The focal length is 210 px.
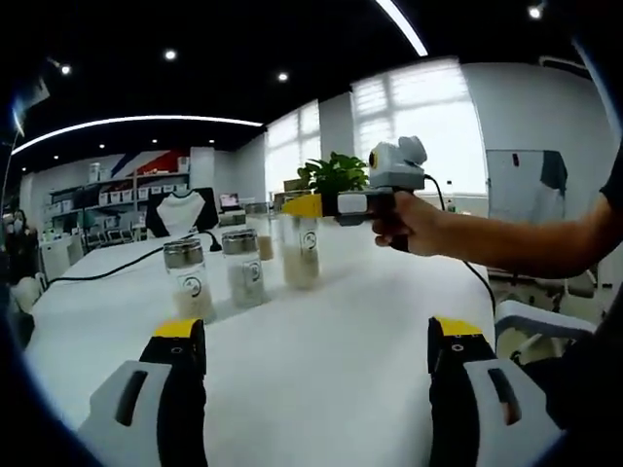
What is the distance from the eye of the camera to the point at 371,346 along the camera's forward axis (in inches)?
5.79

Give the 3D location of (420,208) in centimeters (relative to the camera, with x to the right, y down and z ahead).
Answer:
(12.0, -2.7, 21.8)

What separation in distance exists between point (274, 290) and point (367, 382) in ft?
0.617

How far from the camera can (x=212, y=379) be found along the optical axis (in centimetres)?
10.5

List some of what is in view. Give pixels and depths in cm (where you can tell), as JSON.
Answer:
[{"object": "tallest bottle", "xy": [300, 251], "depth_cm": 25.2}, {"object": "black cable", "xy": [108, 273]}]

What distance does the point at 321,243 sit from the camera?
56.3cm

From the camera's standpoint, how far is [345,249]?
1.586 feet

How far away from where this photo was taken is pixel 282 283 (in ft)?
0.966

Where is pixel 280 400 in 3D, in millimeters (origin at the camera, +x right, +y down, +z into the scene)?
(-23, 107, 96)

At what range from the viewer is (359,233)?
27.02 inches

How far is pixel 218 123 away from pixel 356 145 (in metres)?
3.395

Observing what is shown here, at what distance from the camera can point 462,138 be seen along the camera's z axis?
1677 millimetres

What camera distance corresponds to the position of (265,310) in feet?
0.709

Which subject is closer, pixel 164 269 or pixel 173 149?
pixel 164 269

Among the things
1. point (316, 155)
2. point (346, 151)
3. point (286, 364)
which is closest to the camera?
point (286, 364)

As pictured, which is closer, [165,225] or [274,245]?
[274,245]

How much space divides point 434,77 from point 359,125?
1.300 m

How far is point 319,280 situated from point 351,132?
2791mm
